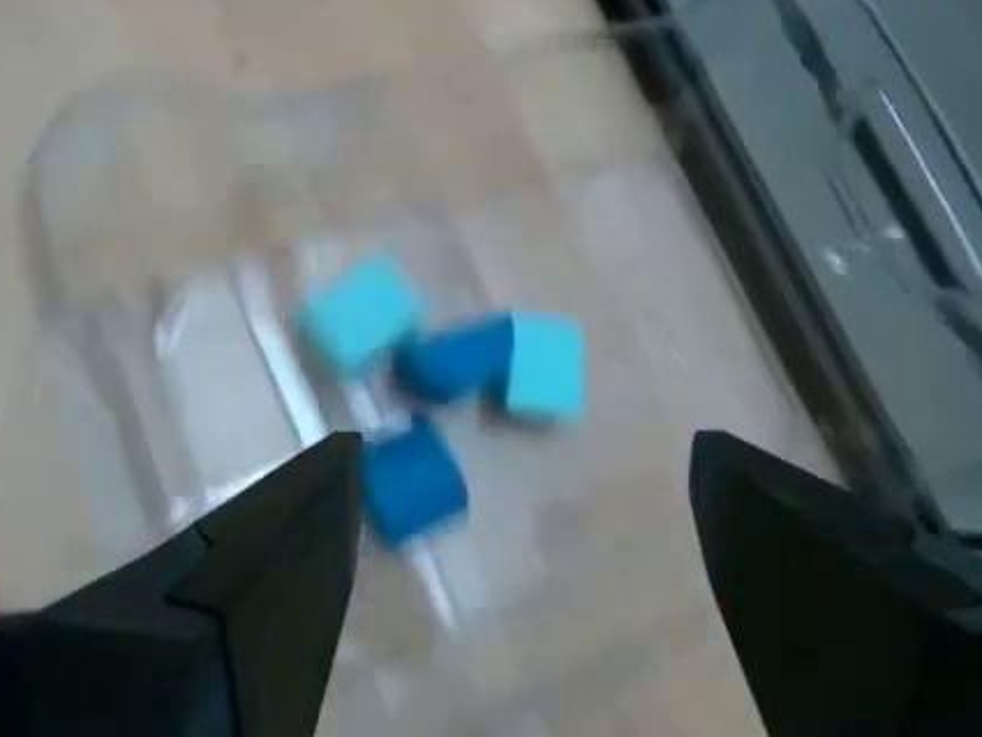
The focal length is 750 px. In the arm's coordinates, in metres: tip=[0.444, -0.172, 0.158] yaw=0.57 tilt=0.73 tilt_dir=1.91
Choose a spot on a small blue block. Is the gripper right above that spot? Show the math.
Small blue block: at (410, 467)
Going straight down, the gripper lands at: (393, 535)
Offset right in the picture ≈ 0.004 m
Offset up in the picture ≈ 0.021 m
Picture right, in the arm's axes = (cos(yaw), sin(yaw)) = (cos(0.57), sin(0.57)) = (0.842, 0.540)
Picture up, in the arm's axes = (-sin(yaw), cos(yaw)) = (-0.540, 0.842)
Move = offset right · picture right + offset up · picture up = 0.004 · (0.842, 0.540) + 0.021 · (-0.540, 0.842) = (-0.008, 0.020) m
Goal = tip + move = (0.444, -0.172) + (-0.008, 0.020) = (0.436, -0.152) m
Distance to move = √((-0.008)² + 0.020²) = 0.022 m
Lined up (within 0.02 m)? 0.022 ≥ 0.02, so no
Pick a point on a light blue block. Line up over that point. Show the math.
Light blue block: at (548, 359)
Going straight down, the gripper lands at: (393, 535)
Offset right in the picture ≈ 0.052 m
Offset up in the picture ≈ 0.061 m
Picture right, in the arm's axes = (cos(yaw), sin(yaw)) = (cos(0.57), sin(0.57)) = (0.842, 0.540)
Picture up, in the arm's axes = (-sin(yaw), cos(yaw)) = (-0.540, 0.842)
Move = offset right · picture right + offset up · picture up = 0.052 · (0.842, 0.540) + 0.061 · (-0.540, 0.842) = (0.011, 0.079) m
Goal = tip + move = (0.444, -0.172) + (0.011, 0.079) = (0.455, -0.093) m
Distance to move = √(0.011² + 0.079²) = 0.080 m
Lined up already (within 0.02 m)? 0.080 ≥ 0.02, so no
